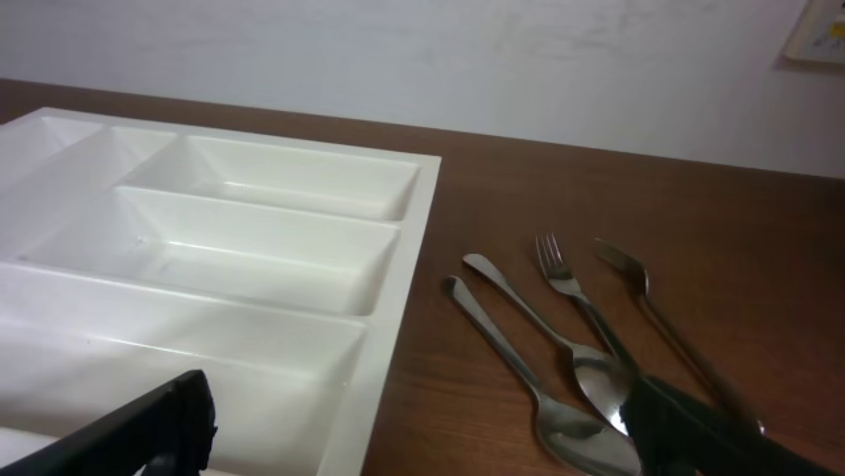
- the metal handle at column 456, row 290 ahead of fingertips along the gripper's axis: 23 cm
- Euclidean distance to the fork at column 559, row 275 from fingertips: 31 cm
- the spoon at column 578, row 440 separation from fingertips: 21 cm
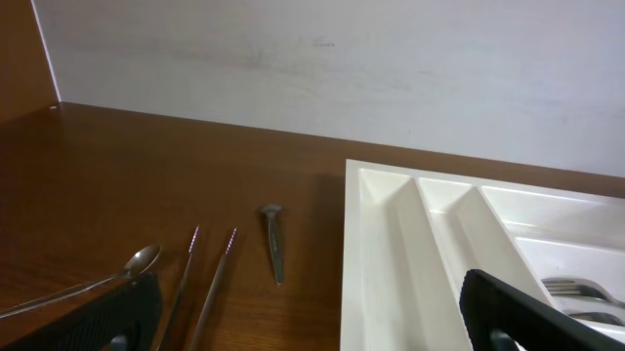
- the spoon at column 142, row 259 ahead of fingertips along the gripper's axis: 17 cm
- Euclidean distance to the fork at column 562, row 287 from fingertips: 36 cm
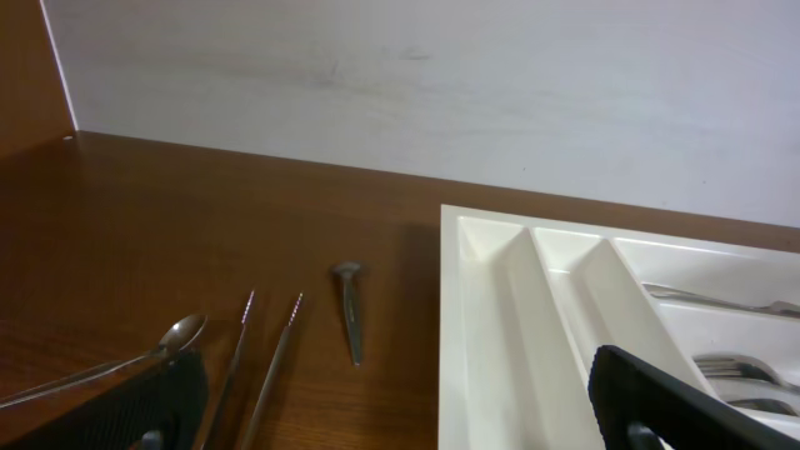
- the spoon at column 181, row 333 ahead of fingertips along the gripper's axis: 17 cm
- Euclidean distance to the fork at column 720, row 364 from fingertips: 37 cm
